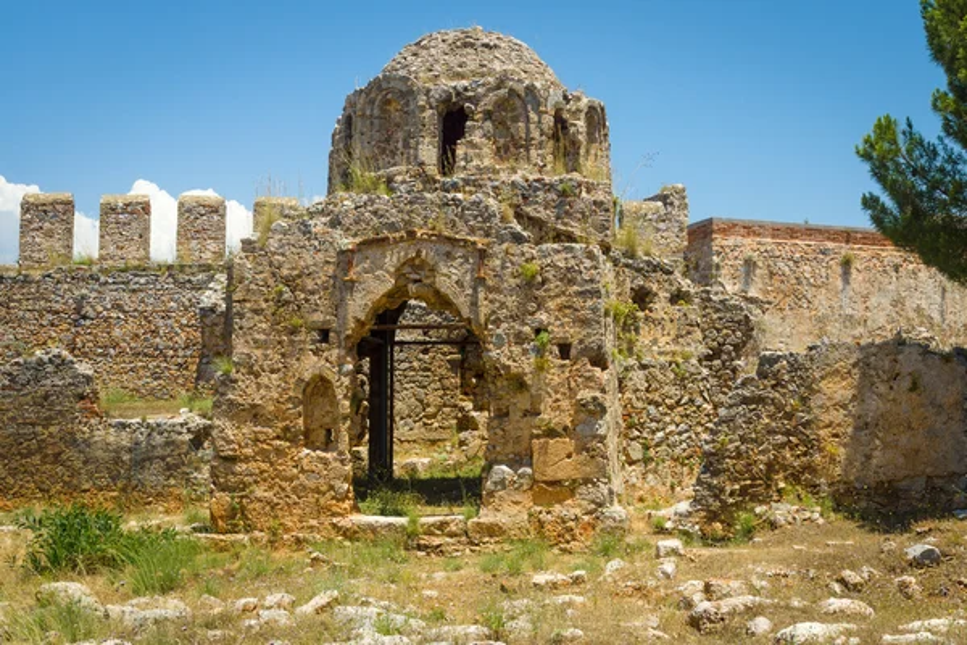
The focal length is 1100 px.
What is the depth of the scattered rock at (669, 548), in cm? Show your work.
Edge pixels: (655, 550), (683, 546)
Physical size: about 29.9 cm
Apparent size = sqrt((683 - 655)^2 + (550 - 546)^2) = 28 px
Distance = focal length * physical size / apparent size = 1100 * 29.9 / 28 = 1174.6 cm
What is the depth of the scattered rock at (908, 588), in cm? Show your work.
Edge pixels: (896, 587), (921, 587)
Physical size: about 21.8 cm
Apparent size = 921 - 896 = 25 px
Distance = focal length * physical size / apparent size = 1100 * 21.8 / 25 = 959.2 cm
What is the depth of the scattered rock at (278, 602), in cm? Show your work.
Edge pixels: (263, 600), (294, 602)
Physical size: about 27.4 cm
Apparent size = sqrt((294 - 263)^2 + (602 - 600)^2) = 31 px
Distance = focal length * physical size / apparent size = 1100 * 27.4 / 31 = 972.3 cm
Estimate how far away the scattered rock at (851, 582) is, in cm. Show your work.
Edge pixels: (836, 580), (866, 580)
Physical size: about 25.7 cm
Apparent size = 866 - 836 = 30 px
Distance = focal length * physical size / apparent size = 1100 * 25.7 / 30 = 942.3 cm
